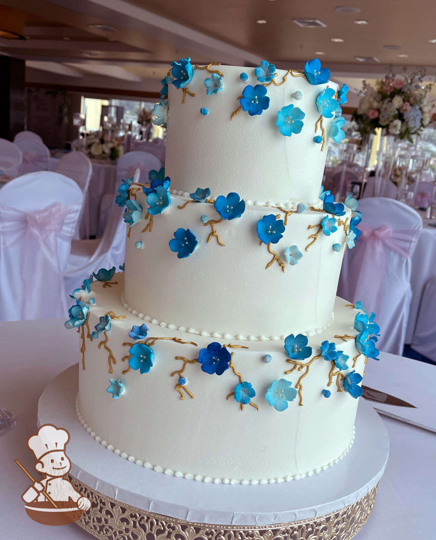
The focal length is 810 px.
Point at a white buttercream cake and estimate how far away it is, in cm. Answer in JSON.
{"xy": [230, 289], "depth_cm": 88.5}
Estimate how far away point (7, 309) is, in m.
2.103
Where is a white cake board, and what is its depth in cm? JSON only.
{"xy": [218, 497], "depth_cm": 82.4}
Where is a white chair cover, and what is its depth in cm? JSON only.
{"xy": [383, 267], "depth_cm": 240.2}
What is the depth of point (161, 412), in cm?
86.8
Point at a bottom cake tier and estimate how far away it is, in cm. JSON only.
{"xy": [209, 405], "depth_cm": 85.7}
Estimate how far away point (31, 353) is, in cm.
124.2
